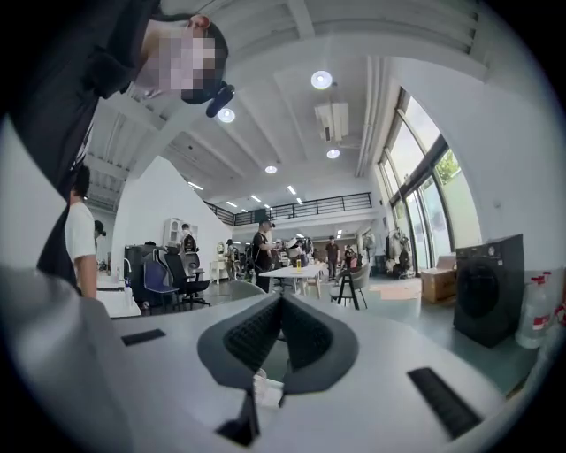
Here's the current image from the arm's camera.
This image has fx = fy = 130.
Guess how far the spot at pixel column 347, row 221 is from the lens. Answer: It's roughly 556 cm from the lens.
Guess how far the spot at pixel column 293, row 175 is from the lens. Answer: It's roughly 629 cm from the lens.
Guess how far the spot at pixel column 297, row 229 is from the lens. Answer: It's roughly 625 cm from the lens.
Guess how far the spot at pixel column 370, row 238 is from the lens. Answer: It's roughly 511 cm from the lens.
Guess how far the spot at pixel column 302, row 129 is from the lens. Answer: It's roughly 446 cm from the lens.
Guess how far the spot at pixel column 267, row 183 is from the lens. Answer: It's roughly 652 cm from the lens.
